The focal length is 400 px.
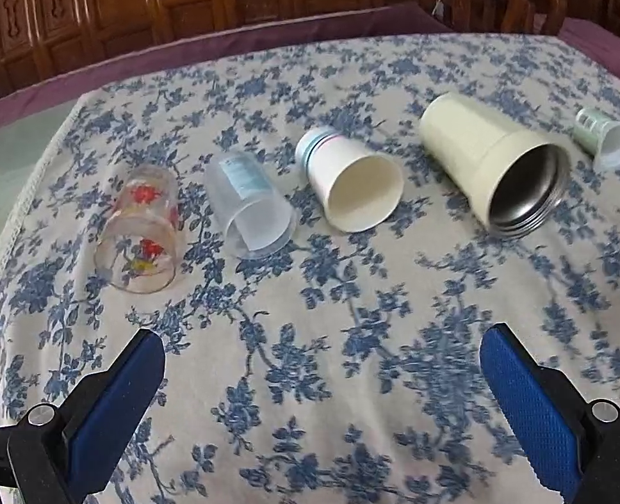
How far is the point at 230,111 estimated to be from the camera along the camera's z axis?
1.595 feet

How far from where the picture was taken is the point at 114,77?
0.952m

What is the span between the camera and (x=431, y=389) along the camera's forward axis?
23.2cm

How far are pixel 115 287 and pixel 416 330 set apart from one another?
0.245 metres

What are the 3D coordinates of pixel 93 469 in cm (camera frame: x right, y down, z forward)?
(-4.9, 5.0, 6.9)

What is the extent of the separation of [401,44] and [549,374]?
65.7cm

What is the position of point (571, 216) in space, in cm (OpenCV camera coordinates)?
(24.7, -2.9, 31.3)

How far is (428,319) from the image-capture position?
0.266 m

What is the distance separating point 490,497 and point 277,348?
17.0cm

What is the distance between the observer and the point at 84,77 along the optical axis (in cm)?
100.9

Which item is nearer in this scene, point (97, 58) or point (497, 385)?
point (497, 385)

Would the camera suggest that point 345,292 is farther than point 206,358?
Yes

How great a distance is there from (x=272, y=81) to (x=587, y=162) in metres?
0.438

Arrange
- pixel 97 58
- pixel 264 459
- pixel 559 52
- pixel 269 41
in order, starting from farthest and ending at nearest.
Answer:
pixel 97 58 > pixel 269 41 > pixel 559 52 > pixel 264 459

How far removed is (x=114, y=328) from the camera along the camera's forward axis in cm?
28.2

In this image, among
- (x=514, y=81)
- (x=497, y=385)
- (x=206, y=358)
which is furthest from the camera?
(x=514, y=81)

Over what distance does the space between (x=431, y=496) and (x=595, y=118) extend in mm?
409

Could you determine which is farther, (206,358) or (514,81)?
(514,81)

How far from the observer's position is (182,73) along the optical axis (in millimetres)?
596

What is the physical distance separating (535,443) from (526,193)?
0.280m

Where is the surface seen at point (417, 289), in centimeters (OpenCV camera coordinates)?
(7.9, 2.9, 28.3)

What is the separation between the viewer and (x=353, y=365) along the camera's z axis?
25.0 centimetres

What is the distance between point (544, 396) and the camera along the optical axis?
0.077 meters
